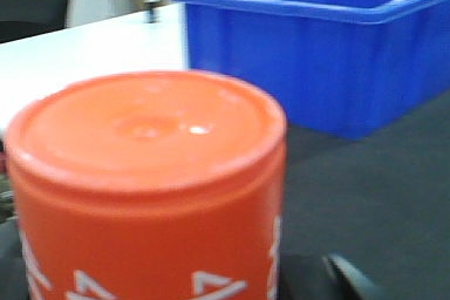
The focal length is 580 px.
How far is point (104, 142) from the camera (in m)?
0.085
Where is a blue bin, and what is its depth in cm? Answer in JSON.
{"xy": [349, 40], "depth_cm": 72.6}
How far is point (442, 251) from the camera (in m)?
0.549
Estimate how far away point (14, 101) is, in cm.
111.4
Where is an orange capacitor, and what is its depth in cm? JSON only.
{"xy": [147, 261], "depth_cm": 7.7}
